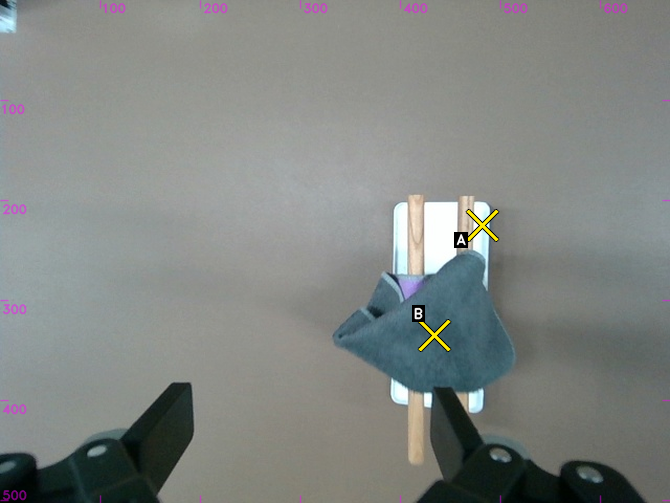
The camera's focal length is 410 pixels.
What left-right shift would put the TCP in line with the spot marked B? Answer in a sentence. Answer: That's 0.092 m right.
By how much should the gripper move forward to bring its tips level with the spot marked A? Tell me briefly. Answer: Still 0.293 m.
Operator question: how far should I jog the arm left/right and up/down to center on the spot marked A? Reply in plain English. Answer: 0.169 m right and 0.070 m up in the gripper's own frame.
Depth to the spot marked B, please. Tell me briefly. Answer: Close to 0.346 m.
